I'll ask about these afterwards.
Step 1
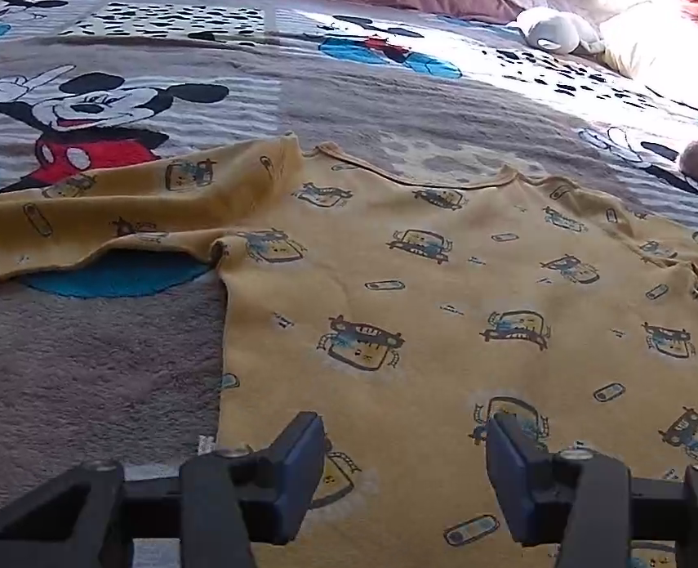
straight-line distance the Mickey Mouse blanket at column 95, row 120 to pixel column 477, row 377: 0.328m
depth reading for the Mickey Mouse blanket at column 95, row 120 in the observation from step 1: 0.404m
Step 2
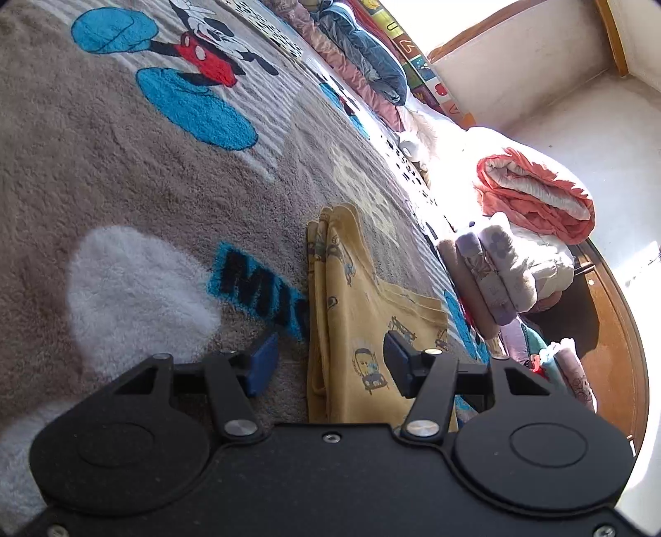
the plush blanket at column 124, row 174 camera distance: 0.120m
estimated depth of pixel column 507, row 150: 0.896m
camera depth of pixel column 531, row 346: 0.764m
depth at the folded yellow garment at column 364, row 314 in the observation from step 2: 0.194m
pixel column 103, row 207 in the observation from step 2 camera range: 0.105m
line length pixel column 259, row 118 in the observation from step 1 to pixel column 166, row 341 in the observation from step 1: 0.267m
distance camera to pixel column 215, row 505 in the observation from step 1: 0.083m
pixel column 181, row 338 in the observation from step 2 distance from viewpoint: 0.112m
